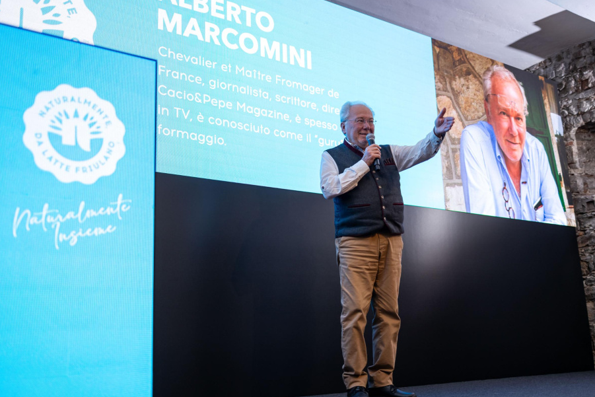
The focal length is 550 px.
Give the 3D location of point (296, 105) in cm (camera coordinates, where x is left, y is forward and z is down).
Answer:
(1, 321, -54)

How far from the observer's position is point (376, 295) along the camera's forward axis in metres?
2.40

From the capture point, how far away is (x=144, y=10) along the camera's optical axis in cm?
282

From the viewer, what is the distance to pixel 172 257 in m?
2.66

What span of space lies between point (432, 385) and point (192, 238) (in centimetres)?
171

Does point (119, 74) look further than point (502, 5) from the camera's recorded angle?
No

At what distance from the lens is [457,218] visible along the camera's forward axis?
148 inches

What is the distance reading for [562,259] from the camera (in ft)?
14.3

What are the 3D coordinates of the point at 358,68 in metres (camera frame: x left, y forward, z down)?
(-0.39, 3.57, -0.84)

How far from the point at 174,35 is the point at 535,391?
102 inches

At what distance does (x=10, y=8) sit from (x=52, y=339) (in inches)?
69.3

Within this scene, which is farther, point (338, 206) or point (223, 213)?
point (223, 213)

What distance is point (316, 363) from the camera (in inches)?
116

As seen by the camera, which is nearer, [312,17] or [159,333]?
[159,333]

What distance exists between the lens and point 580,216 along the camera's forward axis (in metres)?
4.65

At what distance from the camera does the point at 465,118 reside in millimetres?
4223

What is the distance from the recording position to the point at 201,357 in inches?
103

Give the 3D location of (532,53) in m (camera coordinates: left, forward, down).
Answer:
(-2.13, 4.98, -1.32)

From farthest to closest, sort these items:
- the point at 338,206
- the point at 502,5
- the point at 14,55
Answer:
the point at 502,5 > the point at 338,206 > the point at 14,55

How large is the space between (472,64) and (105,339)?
150 inches

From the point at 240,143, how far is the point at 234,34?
620mm

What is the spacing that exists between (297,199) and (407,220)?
2.69 feet

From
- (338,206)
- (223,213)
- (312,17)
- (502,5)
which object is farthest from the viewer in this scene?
(502,5)
